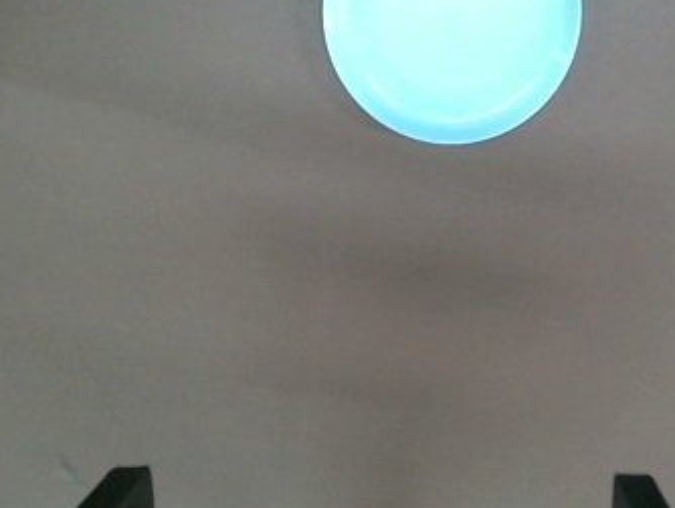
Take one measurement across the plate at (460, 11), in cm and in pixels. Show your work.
Real span: about 18.5 cm
Endpoints: (324, 11), (581, 11)
Span in the image = 581 - 324 = 257 px
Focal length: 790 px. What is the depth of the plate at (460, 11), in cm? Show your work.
Depth = focal length * real span / span in the image = 790 * 18.5 / 257 = 56.9 cm
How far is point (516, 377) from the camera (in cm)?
65.6
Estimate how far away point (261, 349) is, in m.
0.64
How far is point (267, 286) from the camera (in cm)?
62.8
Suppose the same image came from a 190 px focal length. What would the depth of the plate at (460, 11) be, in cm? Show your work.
Depth = focal length * real span / span in the image = 190 * 18.5 / 257 = 13.7 cm
